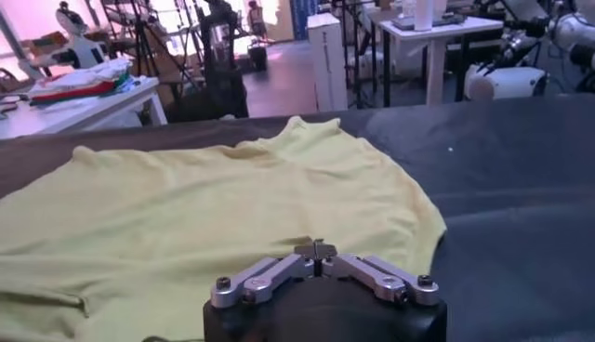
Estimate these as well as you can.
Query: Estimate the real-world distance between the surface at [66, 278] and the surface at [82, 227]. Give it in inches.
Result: 3 inches
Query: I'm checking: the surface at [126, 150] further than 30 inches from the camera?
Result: no
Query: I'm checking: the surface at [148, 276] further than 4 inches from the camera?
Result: yes
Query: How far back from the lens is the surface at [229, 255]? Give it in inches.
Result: 11 inches
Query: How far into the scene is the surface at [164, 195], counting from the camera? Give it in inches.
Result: 14 inches
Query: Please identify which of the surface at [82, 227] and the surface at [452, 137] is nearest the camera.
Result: the surface at [82, 227]
